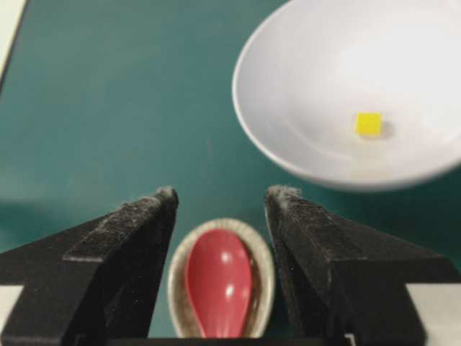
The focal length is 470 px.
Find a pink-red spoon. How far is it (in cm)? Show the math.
Location: (218, 269)
Opposite edges: (186, 283), (252, 283)
Apparent size = 252 − 186 = 66 px
Physical size ≈ 3.8 cm
Depth = focal length × physical size / apparent size = 470 × 3.8 / 66 = 27.1 cm
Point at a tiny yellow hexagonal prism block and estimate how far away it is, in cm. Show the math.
Location: (369, 122)
Opposite edges: (356, 124), (380, 124)
Apparent size = 380 − 356 = 24 px
Physical size ≈ 1.5 cm
Depth = focal length × physical size / apparent size = 470 × 1.5 / 24 = 29.4 cm
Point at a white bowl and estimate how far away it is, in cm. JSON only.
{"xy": [324, 61], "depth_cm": 32.9}
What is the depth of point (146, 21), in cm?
44.8
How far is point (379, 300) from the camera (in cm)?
7.6
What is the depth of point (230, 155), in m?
0.340
